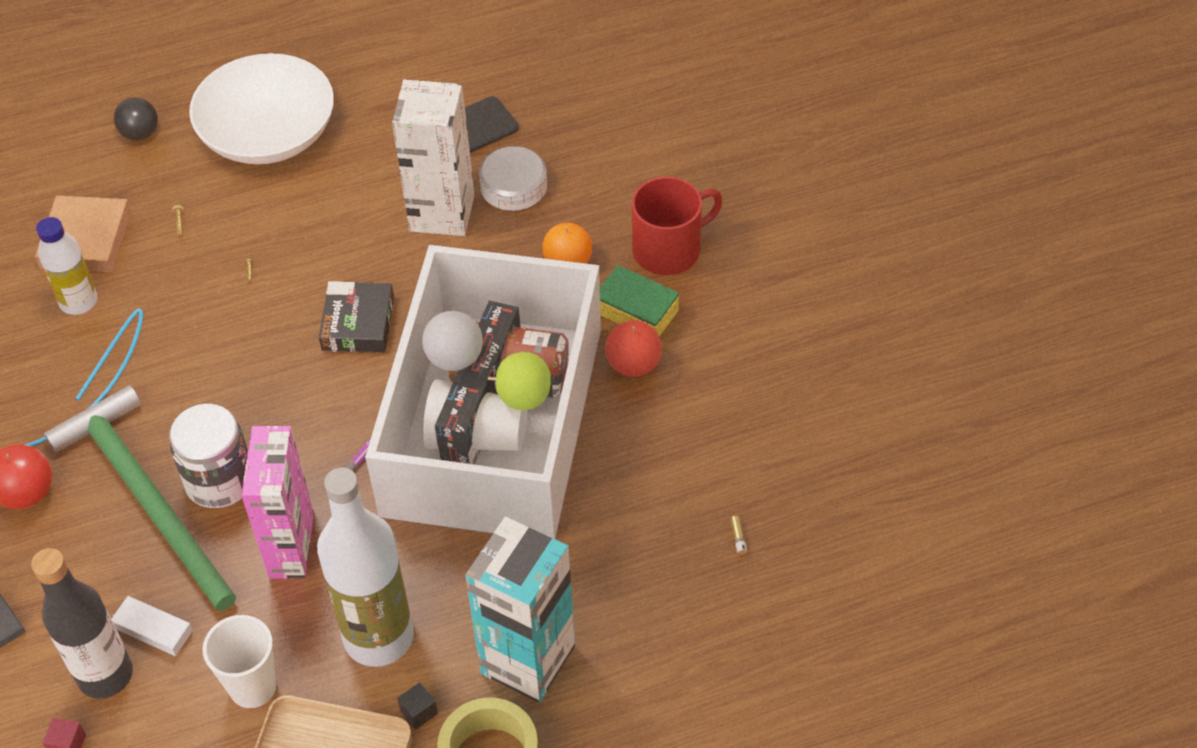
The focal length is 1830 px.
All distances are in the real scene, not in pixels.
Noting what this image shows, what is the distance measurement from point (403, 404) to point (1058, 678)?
2.524ft

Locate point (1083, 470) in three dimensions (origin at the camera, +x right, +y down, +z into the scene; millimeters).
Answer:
(547, 109, 2069)

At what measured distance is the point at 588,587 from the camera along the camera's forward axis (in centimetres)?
199.2

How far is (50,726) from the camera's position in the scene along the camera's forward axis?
1.876m

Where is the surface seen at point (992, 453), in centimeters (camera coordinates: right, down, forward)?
(44.8, 9.1, 208.5)

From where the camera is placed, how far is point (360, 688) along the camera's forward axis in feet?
6.319

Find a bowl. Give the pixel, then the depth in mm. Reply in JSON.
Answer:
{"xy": [262, 107], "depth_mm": 2429}

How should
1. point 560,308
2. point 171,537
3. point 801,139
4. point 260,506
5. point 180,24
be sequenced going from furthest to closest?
1. point 180,24
2. point 801,139
3. point 560,308
4. point 171,537
5. point 260,506

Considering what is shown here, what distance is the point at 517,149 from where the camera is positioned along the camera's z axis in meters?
2.334

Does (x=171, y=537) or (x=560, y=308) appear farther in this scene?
(x=560, y=308)

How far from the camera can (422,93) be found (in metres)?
2.169

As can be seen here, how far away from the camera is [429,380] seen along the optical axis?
2160 millimetres

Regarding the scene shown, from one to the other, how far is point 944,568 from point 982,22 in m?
0.868

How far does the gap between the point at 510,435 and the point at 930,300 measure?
1.811 ft

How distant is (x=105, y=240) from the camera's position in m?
2.270

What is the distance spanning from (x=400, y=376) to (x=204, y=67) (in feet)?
2.264

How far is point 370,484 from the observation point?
2.078 metres

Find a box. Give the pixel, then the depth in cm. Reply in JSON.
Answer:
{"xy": [278, 501], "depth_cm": 188.1}

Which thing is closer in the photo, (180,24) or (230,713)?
(230,713)
